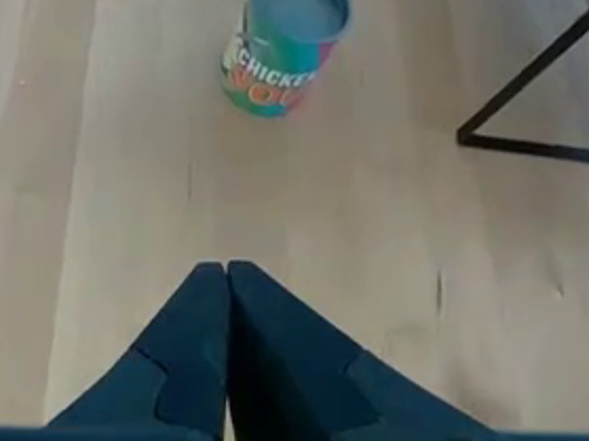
### point <300, 83> vs point <125, 395>, which is further away
point <300, 83>

### Give the depth of point <267, 188> relative to the camera.
45.4 cm

### Let me know whether point <383, 290> is farther from the camera than 30 cm. Return a boolean.
true

### Find the distance between point <300, 83> and point <106, 53>.
13.5 cm

